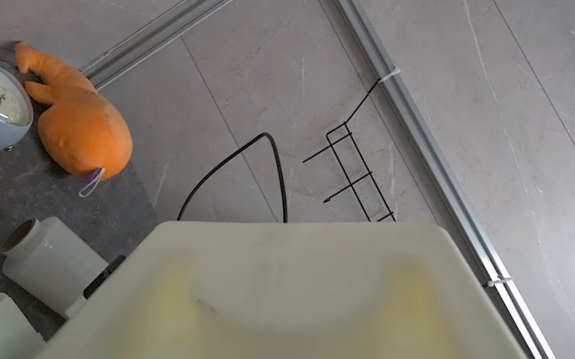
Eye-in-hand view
So how far away from us is the surface at (448, 111) in this picture, in inches? -> approximately 28.8in
what depth is the surface at (427, 28) at
(Unit: inches) -> approximately 28.8in
Report the depth value at the surface at (320, 157). (Unit: inches) -> approximately 30.1in
Find the distance between the surface at (458, 185) and the surface at (483, 55). (Unit: inches) -> approximately 8.4in
If I'm looking through this camera, how far away is the surface at (369, 180), in inches? -> approximately 29.7in
Say the depth of the surface at (483, 55). (Unit: inches) -> approximately 28.4in
How much distance separates the camera from the surface at (458, 185), in inches? -> approximately 28.3in
From the camera's point of view, is the surface at (537, 198) more than 16in away? Return a boolean. -> true
